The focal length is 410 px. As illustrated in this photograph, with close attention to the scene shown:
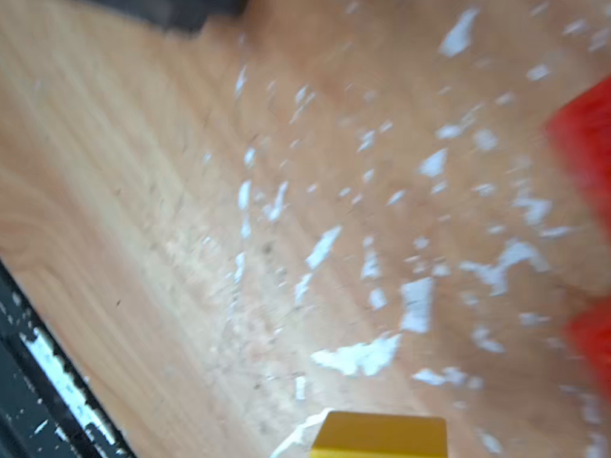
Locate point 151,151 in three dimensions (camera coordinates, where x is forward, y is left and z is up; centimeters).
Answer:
(22.1, 7.2, 3.3)

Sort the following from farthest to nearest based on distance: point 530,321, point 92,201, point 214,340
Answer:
point 92,201
point 214,340
point 530,321

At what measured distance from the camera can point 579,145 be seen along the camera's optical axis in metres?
0.131

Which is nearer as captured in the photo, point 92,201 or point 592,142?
point 592,142

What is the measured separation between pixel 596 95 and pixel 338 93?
109 mm

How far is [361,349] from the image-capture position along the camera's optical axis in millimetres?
185

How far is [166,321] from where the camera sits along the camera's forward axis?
0.212 m

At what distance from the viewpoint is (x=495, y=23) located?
0.598 feet

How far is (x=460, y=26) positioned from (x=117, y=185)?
0.179 meters

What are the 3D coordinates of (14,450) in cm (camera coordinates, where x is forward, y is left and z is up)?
(22.8, 14.4, -10.6)

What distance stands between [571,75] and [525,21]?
3.1 centimetres

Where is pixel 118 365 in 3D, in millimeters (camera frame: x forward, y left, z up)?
(216, 89, -64)

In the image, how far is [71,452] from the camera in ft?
0.722

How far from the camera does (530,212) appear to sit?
17.1 centimetres

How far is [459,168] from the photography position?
0.181 m

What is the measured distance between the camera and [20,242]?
0.772 feet

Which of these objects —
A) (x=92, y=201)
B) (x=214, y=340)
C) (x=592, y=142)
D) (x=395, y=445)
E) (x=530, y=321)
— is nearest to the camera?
(x=395, y=445)

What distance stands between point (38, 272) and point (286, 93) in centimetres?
15.0

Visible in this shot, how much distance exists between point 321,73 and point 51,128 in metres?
0.138

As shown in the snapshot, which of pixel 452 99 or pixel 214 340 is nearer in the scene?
pixel 452 99

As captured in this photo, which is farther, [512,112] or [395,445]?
[512,112]

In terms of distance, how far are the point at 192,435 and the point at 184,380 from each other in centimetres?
2.5

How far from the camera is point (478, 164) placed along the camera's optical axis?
179 millimetres
